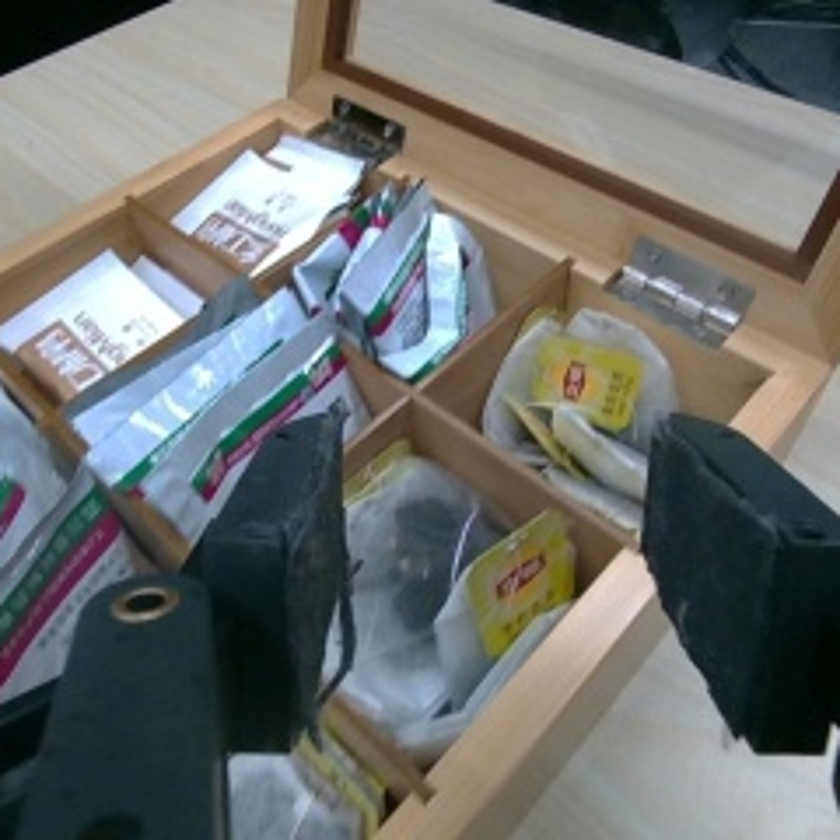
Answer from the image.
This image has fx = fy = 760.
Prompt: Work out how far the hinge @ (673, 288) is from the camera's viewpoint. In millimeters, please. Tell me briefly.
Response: Its depth is about 223 millimetres.

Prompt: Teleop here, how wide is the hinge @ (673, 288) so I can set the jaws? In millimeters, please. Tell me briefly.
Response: It's about 20 millimetres across.

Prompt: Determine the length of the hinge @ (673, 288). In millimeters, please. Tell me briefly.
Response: It's about 37 millimetres long.

